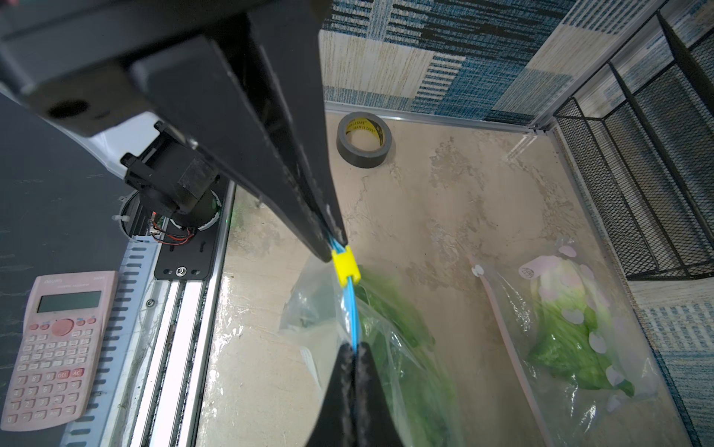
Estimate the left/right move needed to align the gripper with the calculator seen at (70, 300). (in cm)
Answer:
35.1 centimeters left
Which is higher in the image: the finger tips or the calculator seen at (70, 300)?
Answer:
the calculator seen at (70, 300)
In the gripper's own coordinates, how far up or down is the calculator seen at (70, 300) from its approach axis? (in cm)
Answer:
13.2 centimeters down
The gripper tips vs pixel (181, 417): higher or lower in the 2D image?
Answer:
higher
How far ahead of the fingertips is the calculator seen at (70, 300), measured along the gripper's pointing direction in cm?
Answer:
around 17.0 centimeters
